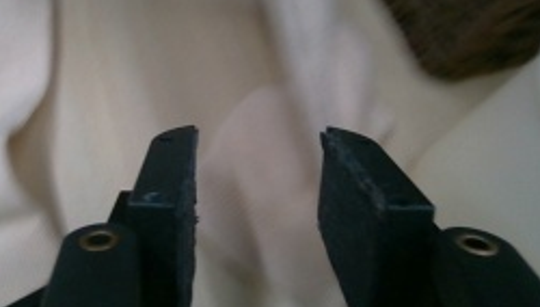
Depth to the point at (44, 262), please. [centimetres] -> 13 cm from the camera.
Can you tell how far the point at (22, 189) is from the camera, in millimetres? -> Around 138 mm.
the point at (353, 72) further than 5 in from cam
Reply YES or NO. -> YES.
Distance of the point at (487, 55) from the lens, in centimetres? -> 18 cm.
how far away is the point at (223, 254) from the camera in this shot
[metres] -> It's about 0.15 m away.
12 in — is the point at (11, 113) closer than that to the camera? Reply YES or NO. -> YES.
